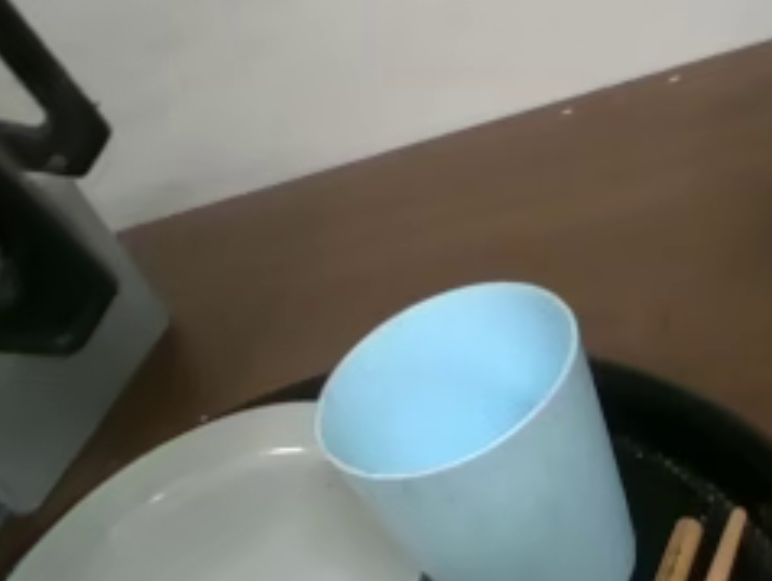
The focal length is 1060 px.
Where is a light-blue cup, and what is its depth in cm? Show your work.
Location: (523, 456)
Edges: (368, 503), (608, 436)
Size in the image = sqrt((608 - 368)**2 + (503 - 436)**2) = 249 px
Physical size ~ 6.6 cm
Depth = focal length * physical size / size in the image = 1060 * 6.6 / 249 = 28.1 cm
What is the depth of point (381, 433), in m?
0.312
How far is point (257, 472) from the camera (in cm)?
43.0
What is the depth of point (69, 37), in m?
0.697
